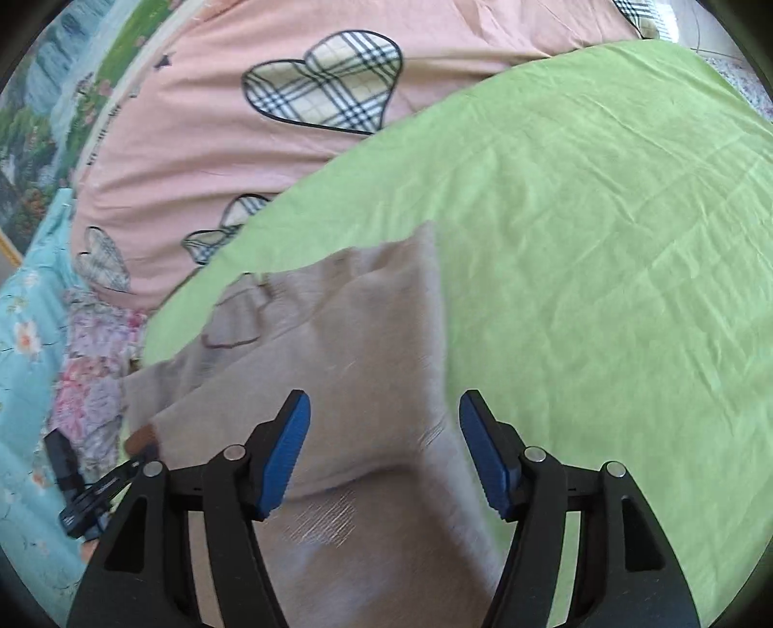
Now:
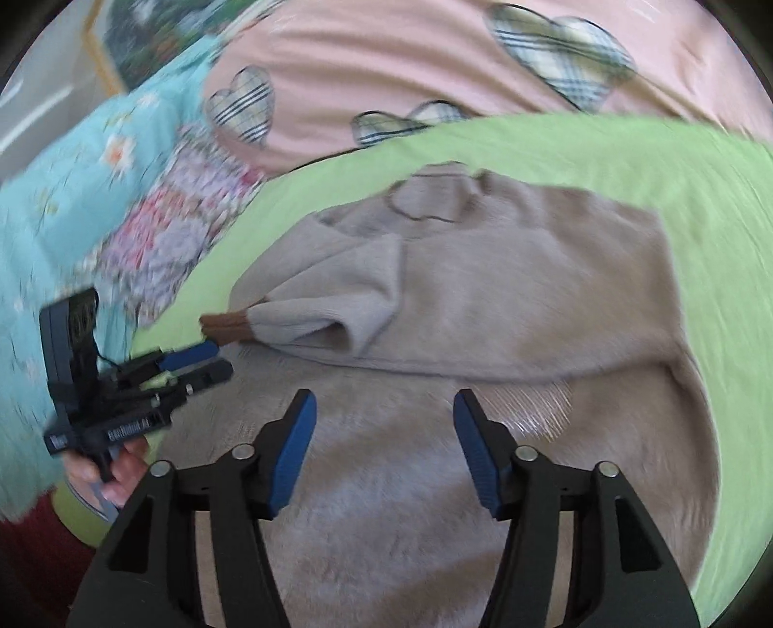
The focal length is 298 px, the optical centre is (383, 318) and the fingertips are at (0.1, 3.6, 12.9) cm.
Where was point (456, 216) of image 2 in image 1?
[255, 332]
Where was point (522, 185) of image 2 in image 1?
[299, 274]
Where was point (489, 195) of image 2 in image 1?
[272, 300]
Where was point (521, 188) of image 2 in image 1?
[296, 280]
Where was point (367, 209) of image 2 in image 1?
[196, 352]
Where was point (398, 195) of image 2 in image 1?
[211, 330]
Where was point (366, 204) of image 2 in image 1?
[193, 348]
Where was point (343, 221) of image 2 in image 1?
[186, 367]
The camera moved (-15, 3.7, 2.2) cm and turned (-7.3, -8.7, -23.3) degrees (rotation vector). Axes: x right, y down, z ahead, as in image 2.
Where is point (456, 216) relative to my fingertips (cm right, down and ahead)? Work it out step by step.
In image 1: (255, 332)
Lens distortion: too large to triangulate
Depth ≈ 27.9 cm
Right of the camera ≈ 7.2 cm
Down from the camera ≈ -10.2 cm
Offset = (right, down, depth) − fingertips = (7.2, -10.2, 27.9) − (0.1, 3.6, 12.9) = (7.1, -13.8, 15.0) cm
If I closed now, would that point be between the fingertips? no
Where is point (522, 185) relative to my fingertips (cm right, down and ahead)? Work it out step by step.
In image 1: (299, 274)
Lens distortion: too large to triangulate
Depth ≈ 25.7 cm
Right of the camera ≈ 14.2 cm
Down from the camera ≈ -13.5 cm
Offset = (right, down, depth) − fingertips = (14.2, -13.5, 25.7) − (0.1, 3.6, 12.9) = (14.1, -17.1, 12.8) cm
If I closed now, would that point be between the fingertips? no
